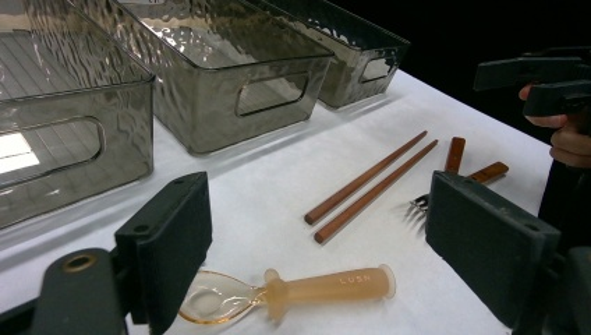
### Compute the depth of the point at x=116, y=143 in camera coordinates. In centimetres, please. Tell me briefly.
Measured from the camera, the point at x=116, y=143 is 17.8cm away.

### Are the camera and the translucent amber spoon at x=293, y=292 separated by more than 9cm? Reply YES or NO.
YES

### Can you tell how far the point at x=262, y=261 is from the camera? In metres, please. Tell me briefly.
The point at x=262, y=261 has a depth from the camera of 0.191m.

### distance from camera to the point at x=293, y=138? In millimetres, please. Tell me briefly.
From the lens, the point at x=293, y=138 is about 304mm away.

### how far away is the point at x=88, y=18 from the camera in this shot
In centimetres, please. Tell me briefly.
The camera is separated from the point at x=88, y=18 by 21.1cm.

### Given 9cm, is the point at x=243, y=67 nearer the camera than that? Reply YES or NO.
NO

